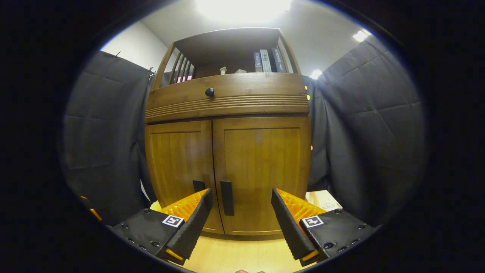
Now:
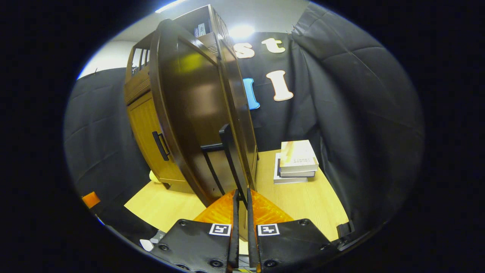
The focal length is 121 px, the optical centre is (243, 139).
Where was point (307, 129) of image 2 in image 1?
[317, 179]
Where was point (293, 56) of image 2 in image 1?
[315, 105]
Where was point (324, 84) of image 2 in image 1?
[340, 138]
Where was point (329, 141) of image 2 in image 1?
[337, 190]
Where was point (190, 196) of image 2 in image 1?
[210, 245]
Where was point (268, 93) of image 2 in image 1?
hidden
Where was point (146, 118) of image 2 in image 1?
[179, 155]
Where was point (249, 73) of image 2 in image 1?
hidden
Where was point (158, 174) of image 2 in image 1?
hidden
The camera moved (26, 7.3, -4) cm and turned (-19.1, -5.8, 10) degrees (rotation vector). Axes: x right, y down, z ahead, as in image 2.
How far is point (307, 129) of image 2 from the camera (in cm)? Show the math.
Match in image 1: (317, 179)
Lens distortion: too large to triangulate
Depth: about 93.2 cm
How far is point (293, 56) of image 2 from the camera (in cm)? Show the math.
Match in image 1: (315, 105)
Lens distortion: too large to triangulate
Depth: about 77.0 cm
